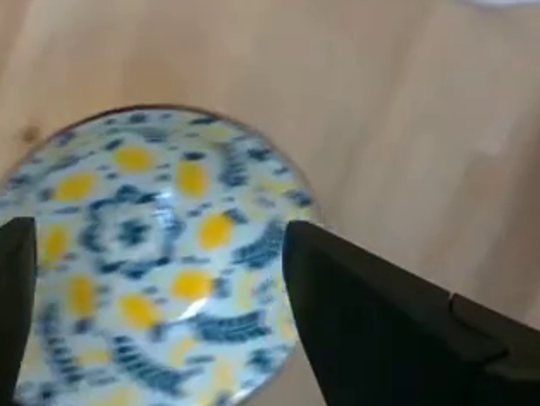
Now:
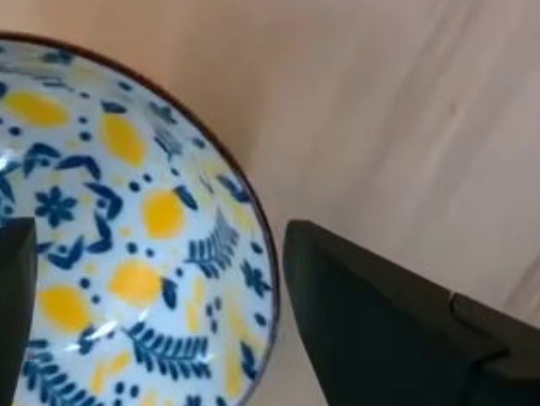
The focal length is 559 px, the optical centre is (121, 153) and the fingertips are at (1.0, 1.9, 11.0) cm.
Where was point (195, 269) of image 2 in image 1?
[243, 266]
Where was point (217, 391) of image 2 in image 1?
[276, 341]
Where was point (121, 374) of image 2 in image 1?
[190, 351]
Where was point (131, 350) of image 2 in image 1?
[198, 330]
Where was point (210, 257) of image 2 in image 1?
[260, 254]
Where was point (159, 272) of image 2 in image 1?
[212, 274]
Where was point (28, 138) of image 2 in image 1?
[119, 181]
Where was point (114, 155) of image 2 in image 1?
[181, 191]
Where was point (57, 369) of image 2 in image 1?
[138, 356]
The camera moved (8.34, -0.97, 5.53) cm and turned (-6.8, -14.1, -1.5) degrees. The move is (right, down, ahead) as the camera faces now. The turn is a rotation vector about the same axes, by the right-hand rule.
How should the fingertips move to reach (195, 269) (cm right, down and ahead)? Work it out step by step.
Same point in image 1: (243, 266)
Lens distortion: small
With the camera's turn undone = (243, 266) rotated by (6.8, 14.1, 1.5) degrees = (392, 210)
Parallax in x = 392 - 195 = 197 px
Pixels from centre = 392 - 121 = 271 px
Depth = (focal length · move right - pixels from centre · move ahead) / parallax = (559 · 8.34 - 271 · 5.53) / 197 = (4662.06 - 1498.63) / 197 = 3163.43 / 197 = 16.1 cm
Right of the camera = (x - centre x) · depth / focal length = (195 - 121) · 16.1 / 559 = 2.1 cm
Down from the camera = (y - centre y) · depth / focal length = (269 - 153) · 16.1 / 559 = 3.3 cm
Offset = (right, down, depth) - fingertips = (2.1, 3.3, 16.1) - (1.0, 1.9, 11.0) = (1.1, 1.4, 5.1) cm
Between the fingers? no
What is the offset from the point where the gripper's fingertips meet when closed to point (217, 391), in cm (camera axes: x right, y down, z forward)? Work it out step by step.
Same point in image 1: (276, 341)
Lens distortion: small
With the camera's turn undone = (276, 341) rotated by (6.8, 14.1, 1.5) degrees = (425, 291)
Parallax in x = 425 - 217 = 208 px
Pixels from centre = 425 - 121 = 304 px
Depth = (focal length · move right - pixels from centre · move ahead) / parallax = (559 · 8.34 - 304 · 5.53) / 208 = (4662.06 - 1681.12) / 208 = 2980.94 / 208 = 14.3 cm
Right of the camera = (x - centre x) · depth / focal length = (217 - 121) · 14.3 / 559 = 2.5 cm
Down from the camera = (y - centre y) · depth / focal length = (391 - 153) · 14.3 / 559 = 6.1 cm
Offset = (right, down, depth) - fingertips = (2.5, 6.1, 14.3) - (1.0, 1.9, 11.0) = (1.5, 4.2, 3.3) cm
Between the fingers? no
